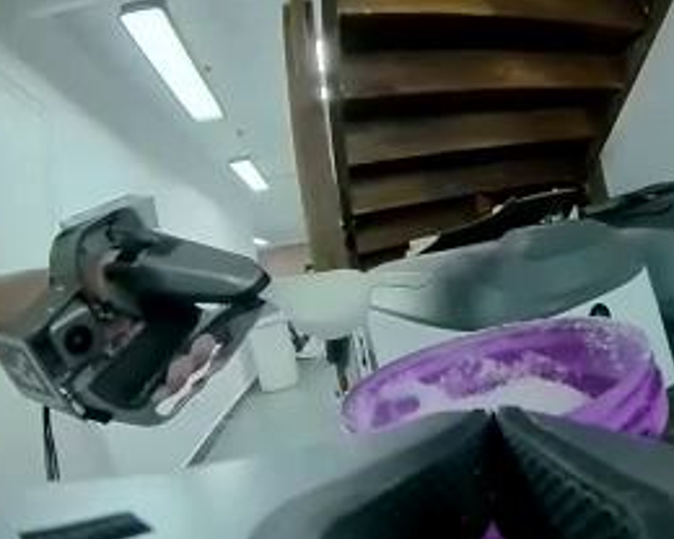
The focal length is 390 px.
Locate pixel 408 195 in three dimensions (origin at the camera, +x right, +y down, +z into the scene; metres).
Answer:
(0.295, -0.318, 1.671)

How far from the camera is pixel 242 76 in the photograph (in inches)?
110.94

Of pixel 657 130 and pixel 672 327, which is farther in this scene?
pixel 657 130

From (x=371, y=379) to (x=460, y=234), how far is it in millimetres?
485

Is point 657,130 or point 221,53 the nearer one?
point 657,130

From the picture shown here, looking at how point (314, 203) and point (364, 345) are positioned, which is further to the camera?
point (314, 203)

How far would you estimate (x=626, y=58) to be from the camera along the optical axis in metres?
1.158

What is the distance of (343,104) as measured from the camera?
4.197ft

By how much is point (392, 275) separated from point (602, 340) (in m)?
0.481

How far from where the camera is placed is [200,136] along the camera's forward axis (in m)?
3.809

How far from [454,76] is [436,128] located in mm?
265

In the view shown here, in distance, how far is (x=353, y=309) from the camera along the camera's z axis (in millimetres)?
236

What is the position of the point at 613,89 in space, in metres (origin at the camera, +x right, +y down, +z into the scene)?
(1.105, -0.768, 1.239)

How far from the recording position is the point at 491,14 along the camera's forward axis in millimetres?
991

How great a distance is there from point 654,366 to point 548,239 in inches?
17.00

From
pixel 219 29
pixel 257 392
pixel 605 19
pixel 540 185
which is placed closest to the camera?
pixel 605 19

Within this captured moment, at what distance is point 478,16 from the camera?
1.002m

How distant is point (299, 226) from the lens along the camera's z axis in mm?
4652

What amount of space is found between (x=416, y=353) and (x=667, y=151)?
5.025 ft

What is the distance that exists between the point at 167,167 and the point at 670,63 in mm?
3638

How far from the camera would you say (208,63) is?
102.51 inches

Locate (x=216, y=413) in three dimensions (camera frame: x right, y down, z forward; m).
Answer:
(-1.038, 1.177, 3.422)

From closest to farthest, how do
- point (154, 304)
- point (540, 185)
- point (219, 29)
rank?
point (154, 304)
point (540, 185)
point (219, 29)
